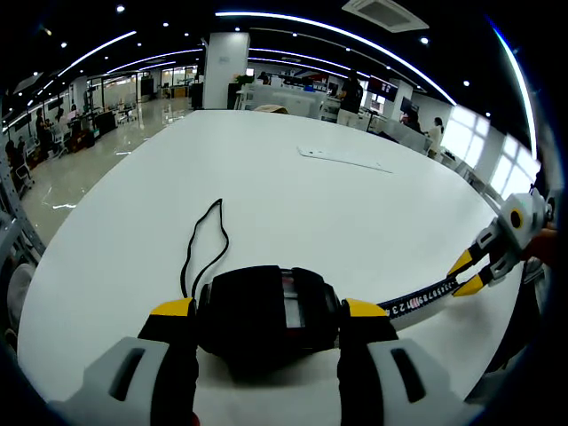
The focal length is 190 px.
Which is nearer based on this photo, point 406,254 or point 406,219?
point 406,254

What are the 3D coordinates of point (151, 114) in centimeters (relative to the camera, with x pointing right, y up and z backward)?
(-324.9, 264.7, -358.0)

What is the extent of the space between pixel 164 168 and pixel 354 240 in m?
0.35

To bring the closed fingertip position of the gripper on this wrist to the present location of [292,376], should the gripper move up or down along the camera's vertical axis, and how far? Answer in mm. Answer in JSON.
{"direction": "down", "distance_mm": 66}

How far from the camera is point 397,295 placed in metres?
0.17

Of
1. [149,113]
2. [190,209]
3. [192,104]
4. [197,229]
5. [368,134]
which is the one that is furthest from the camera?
[192,104]

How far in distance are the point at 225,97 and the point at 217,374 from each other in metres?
5.50

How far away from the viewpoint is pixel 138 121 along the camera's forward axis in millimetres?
3302

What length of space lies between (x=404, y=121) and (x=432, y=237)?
355.3 cm

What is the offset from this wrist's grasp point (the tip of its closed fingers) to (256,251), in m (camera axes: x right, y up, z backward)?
(-0.025, 0.021, -0.085)

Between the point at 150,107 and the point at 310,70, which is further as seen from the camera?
the point at 310,70

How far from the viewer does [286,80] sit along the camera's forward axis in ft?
15.80

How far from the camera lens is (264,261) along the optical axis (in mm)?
193

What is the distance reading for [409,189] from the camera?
1.375 feet

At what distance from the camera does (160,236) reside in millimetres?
192

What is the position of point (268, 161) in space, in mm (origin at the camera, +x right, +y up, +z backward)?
(-16, 113, -378)

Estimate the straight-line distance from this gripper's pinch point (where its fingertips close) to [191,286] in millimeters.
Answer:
92

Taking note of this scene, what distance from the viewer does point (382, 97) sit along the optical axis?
8.970 feet

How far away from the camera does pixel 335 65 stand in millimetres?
4539

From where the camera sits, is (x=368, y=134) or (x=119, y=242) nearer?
(x=119, y=242)

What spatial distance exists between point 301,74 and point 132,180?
21.896ft

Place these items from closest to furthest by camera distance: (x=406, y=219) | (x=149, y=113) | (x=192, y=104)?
(x=406, y=219), (x=149, y=113), (x=192, y=104)

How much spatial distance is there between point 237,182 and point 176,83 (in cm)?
655.4

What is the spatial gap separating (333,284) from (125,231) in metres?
0.26

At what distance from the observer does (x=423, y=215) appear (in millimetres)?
328

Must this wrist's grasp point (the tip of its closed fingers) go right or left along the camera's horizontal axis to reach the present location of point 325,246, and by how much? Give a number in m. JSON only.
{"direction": "right", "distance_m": 0.056}

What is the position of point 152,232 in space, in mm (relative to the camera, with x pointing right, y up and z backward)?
(-151, -19, -194)
